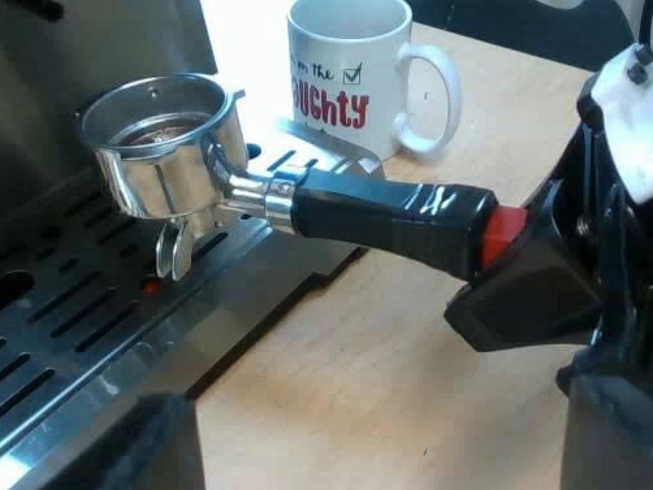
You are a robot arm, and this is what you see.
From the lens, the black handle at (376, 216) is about 10.6 in away.
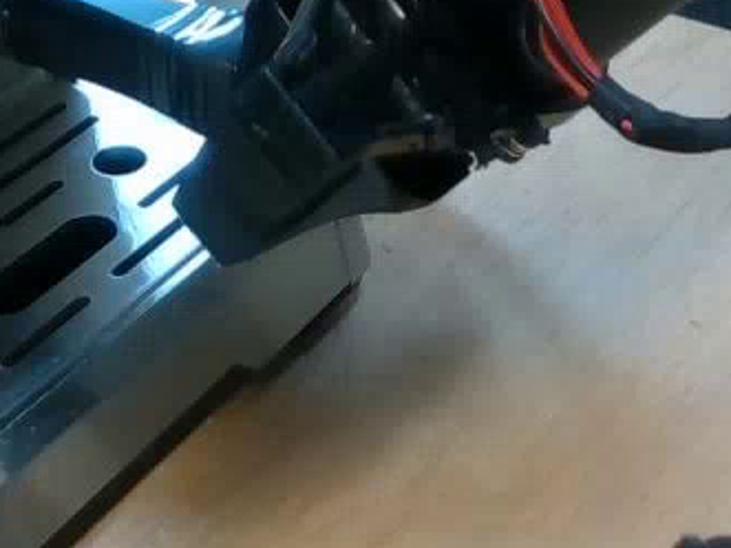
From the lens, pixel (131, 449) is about 15.4 in away.
